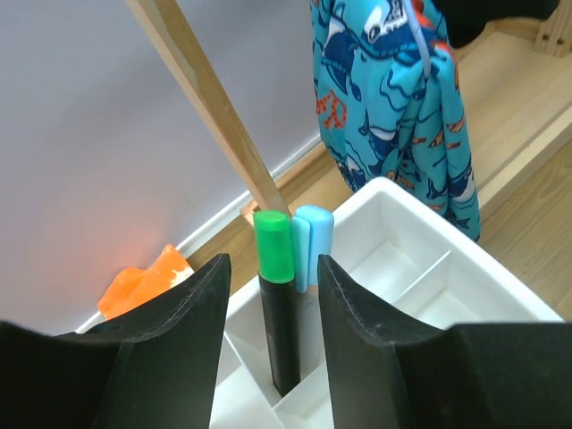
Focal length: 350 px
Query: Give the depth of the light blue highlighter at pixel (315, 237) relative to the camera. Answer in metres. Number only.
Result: 0.180
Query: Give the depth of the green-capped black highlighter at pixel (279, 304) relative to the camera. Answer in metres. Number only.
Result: 0.178
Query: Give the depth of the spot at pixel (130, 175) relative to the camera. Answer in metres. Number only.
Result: 0.473
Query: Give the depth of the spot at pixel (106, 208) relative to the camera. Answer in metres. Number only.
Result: 0.481
